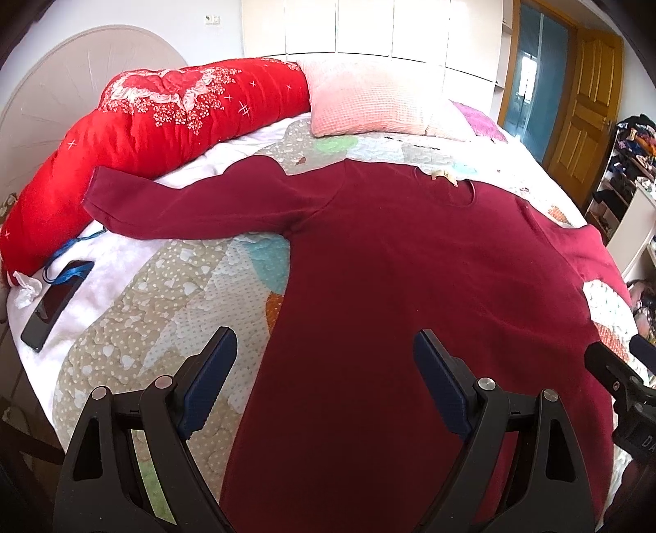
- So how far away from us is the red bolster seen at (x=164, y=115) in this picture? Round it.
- That's 32 cm.
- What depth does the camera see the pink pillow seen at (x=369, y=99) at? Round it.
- I'd estimate 44 cm.
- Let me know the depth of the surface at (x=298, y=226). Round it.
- Depth: 26 cm.
